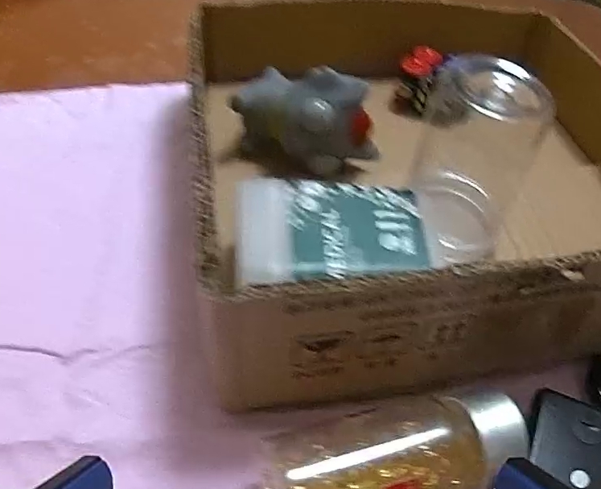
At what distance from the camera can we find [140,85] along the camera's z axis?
0.400 meters

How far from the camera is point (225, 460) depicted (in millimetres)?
218

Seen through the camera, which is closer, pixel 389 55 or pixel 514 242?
pixel 514 242

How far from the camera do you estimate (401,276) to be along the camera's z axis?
18.9 centimetres

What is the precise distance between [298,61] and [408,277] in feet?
0.793

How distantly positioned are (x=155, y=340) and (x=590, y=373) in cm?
19.8

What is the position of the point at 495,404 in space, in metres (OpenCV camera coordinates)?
(0.069, 0.055, 0.199)

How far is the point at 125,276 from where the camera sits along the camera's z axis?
27.8cm

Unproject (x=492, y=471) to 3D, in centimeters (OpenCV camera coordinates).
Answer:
(6.9, 7.9, 19.4)

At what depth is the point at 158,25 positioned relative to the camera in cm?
47.6

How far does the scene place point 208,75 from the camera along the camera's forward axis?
1.253 ft

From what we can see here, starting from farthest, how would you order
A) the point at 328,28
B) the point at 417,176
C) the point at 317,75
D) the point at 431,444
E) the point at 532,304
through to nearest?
the point at 328,28, the point at 317,75, the point at 417,176, the point at 532,304, the point at 431,444

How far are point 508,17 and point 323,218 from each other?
0.258 metres

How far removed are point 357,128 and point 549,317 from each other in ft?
0.430

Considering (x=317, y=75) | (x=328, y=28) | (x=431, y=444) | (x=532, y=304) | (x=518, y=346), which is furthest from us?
(x=328, y=28)

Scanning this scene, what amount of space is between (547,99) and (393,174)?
10.9 centimetres

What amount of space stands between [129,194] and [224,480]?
0.171 metres

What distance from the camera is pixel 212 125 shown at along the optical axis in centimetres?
34.8

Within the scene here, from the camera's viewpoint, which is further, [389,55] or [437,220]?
[389,55]

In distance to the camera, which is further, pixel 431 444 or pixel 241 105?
pixel 241 105

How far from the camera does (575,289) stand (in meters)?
0.210

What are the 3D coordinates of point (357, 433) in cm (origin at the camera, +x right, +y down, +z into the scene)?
(1.9, 6.3, 19.4)

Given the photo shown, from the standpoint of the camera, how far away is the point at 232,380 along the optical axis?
21.1 cm
